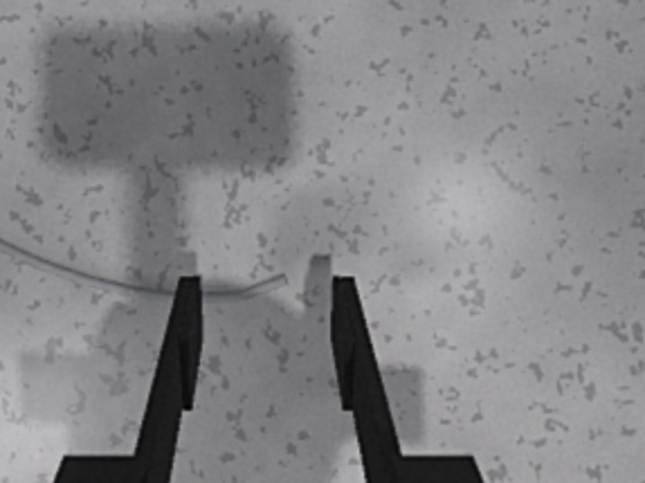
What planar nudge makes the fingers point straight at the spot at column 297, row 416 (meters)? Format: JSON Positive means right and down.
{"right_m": 0.011, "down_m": 0.050}
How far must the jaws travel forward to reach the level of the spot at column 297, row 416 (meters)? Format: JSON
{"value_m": 0.013}
